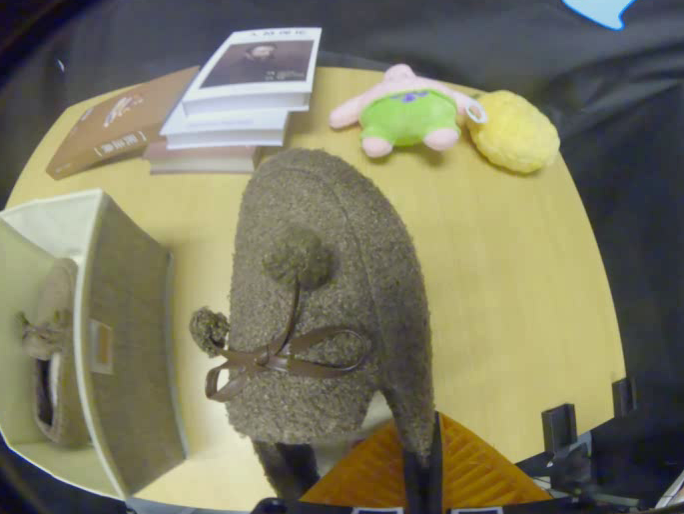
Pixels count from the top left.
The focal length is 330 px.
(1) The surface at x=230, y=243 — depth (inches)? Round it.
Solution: roughly 15in
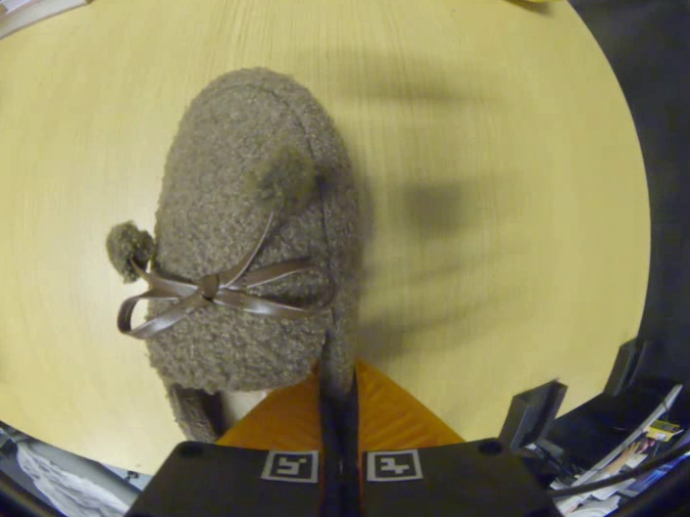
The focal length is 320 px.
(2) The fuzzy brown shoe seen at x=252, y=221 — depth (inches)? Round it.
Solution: roughly 4in
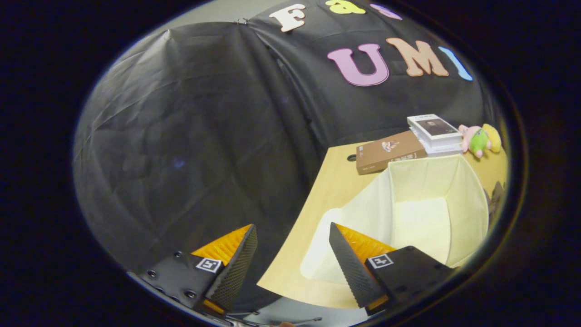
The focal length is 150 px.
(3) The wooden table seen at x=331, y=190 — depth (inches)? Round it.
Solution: roughly 21in
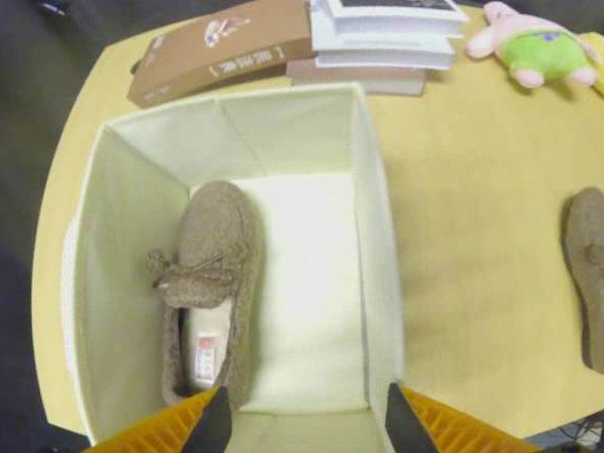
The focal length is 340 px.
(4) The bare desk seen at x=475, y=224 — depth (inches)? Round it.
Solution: roughly 13in
